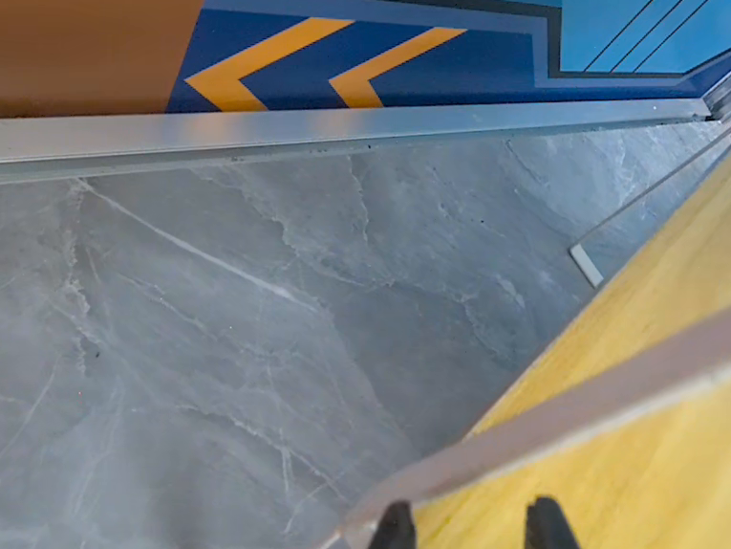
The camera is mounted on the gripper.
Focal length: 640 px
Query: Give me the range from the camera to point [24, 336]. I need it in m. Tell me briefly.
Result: The distance between the lens and point [24, 336] is 0.269 m.
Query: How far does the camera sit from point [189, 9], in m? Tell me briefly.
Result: Looking through the camera, point [189, 9] is about 0.296 m away.
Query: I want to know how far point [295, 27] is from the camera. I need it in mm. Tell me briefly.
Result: The depth of point [295, 27] is 329 mm.
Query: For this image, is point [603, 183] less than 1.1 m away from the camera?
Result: yes
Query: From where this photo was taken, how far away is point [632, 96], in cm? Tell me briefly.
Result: The z-distance from the camera to point [632, 96] is 58.0 cm.
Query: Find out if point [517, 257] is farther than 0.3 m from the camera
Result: yes
